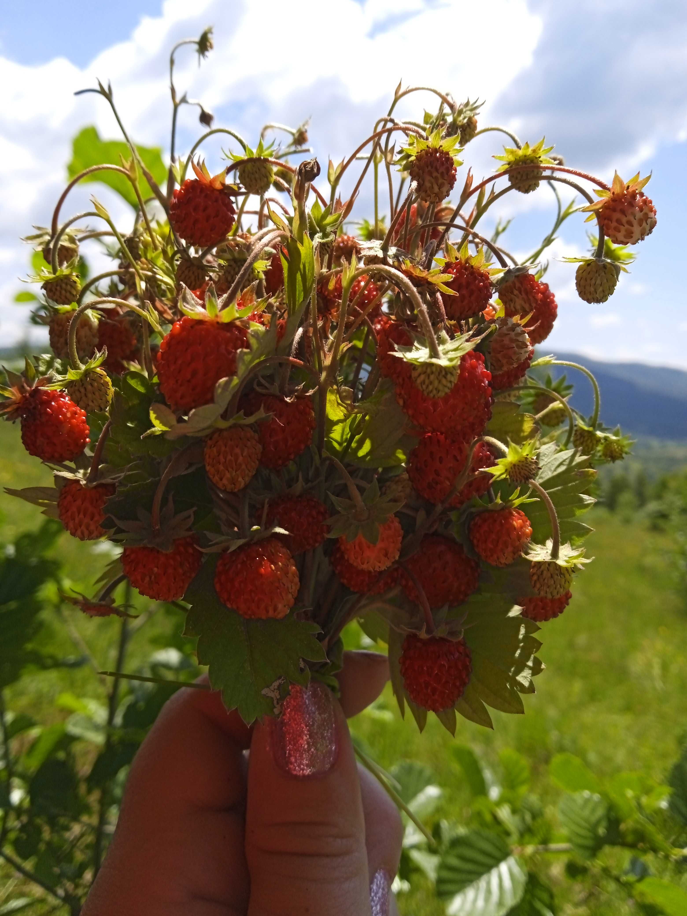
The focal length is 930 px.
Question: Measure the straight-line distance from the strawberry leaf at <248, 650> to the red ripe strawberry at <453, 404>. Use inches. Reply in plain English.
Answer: Looks like 2.5 inches.

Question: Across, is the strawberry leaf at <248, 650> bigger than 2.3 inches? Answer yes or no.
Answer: No.

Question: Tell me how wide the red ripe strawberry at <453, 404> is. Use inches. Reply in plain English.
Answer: Approximately 0.6 inches.

